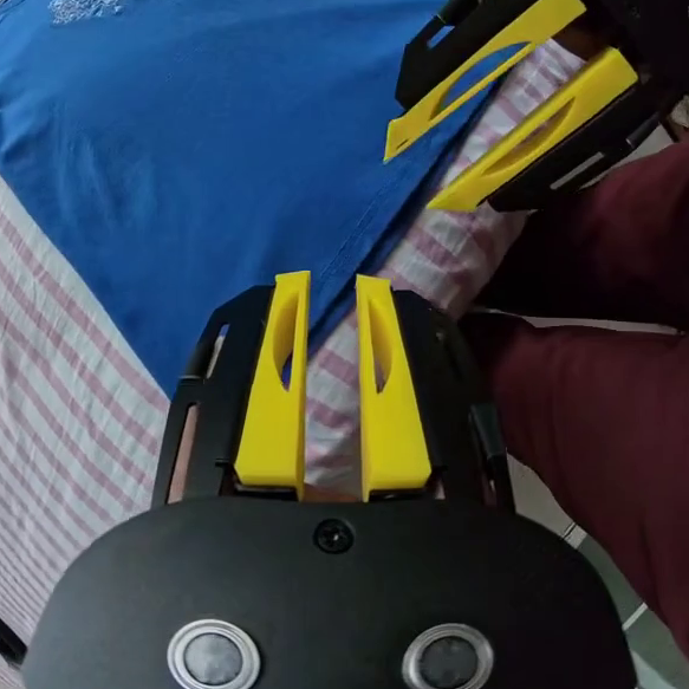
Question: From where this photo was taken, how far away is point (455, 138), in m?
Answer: Around 0.216 m.

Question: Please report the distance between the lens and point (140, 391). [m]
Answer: It's 0.244 m away.

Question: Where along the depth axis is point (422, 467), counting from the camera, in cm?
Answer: Roughly 7.0 cm from the viewpoint.

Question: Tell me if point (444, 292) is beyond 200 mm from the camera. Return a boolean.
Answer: true

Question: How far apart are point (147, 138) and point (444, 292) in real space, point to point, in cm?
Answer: Looks like 27.3 cm.

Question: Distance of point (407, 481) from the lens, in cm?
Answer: Approximately 6.9 cm.

